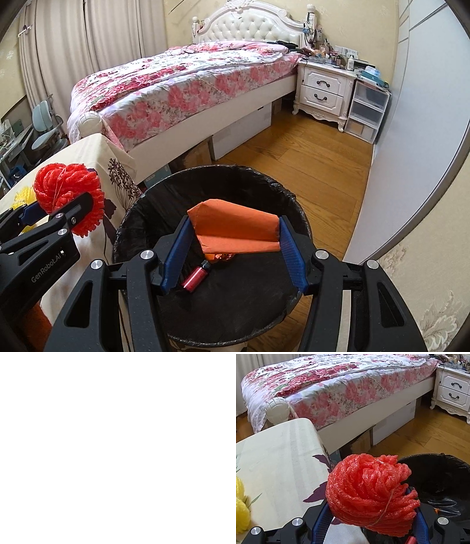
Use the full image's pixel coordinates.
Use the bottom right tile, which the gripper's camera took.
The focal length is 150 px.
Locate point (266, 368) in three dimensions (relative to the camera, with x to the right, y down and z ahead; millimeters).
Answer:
(-1135, -1020, 1492)

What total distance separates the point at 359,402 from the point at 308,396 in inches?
12.18

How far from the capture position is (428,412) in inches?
61.26

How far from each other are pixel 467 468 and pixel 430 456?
3.49 inches

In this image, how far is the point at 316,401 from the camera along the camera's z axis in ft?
1.97

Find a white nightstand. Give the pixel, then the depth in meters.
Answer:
[455, 390], 1.252 meters

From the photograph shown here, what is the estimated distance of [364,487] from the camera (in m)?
0.08

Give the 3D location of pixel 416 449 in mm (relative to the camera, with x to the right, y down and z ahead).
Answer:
(497, 1, 1115)

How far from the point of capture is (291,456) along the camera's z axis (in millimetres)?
233

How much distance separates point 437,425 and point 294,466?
149.3cm

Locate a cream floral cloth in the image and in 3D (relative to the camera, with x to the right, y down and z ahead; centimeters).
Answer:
[275, 457], at (-13.3, 1.3, 23.6)

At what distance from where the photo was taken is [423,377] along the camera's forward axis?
119.1cm

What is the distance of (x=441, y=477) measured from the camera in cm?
29.9

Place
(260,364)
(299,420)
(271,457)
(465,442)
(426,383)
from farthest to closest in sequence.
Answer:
(260,364) → (426,383) → (465,442) → (299,420) → (271,457)

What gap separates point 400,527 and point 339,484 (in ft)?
0.17

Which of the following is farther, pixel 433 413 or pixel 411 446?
pixel 433 413

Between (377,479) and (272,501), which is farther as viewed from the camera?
(272,501)

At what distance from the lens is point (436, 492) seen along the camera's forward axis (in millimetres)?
317

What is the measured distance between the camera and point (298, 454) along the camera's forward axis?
0.24 m

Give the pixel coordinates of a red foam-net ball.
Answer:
(371, 493)
